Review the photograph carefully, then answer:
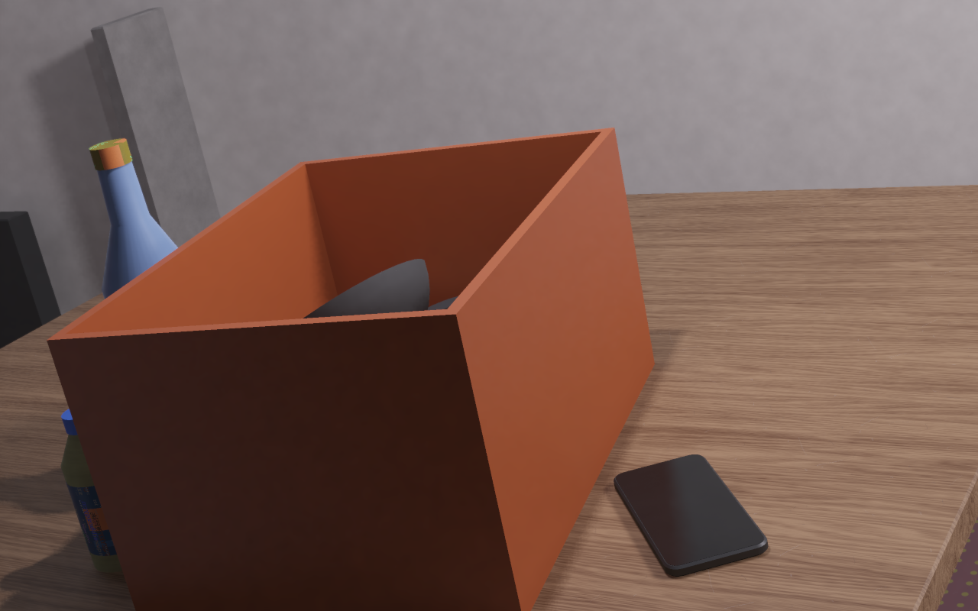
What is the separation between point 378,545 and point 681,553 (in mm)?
202

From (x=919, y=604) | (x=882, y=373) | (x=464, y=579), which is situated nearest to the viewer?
(x=919, y=604)

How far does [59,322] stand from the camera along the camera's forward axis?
174.0 cm

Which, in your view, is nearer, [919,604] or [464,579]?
[919,604]

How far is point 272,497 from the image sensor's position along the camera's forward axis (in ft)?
3.125

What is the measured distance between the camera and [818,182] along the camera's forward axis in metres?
3.315

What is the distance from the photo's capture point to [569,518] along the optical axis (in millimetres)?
1026

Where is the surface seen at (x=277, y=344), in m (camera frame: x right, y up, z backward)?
(-0.134, -0.025, -0.902)

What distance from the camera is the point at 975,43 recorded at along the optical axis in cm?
310.2

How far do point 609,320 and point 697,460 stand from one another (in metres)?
0.143

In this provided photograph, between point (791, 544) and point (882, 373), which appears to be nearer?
point (791, 544)

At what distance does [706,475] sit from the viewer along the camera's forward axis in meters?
1.048

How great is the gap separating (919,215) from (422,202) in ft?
1.831

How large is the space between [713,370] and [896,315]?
17.8 centimetres

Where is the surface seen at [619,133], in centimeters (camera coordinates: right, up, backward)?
(31.1, 41.1, -339.9)

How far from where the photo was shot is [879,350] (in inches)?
47.54

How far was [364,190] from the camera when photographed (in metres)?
1.288

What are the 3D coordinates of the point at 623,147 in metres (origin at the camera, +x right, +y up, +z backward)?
(0.321, 0.380, -3.410)

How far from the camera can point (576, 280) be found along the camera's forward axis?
3.528 ft

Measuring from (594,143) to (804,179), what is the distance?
7.418ft

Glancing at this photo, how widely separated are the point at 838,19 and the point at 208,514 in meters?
2.512

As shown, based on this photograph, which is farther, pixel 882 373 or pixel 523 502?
pixel 882 373

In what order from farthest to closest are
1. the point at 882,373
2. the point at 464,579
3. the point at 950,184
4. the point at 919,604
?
the point at 950,184 > the point at 882,373 > the point at 464,579 > the point at 919,604
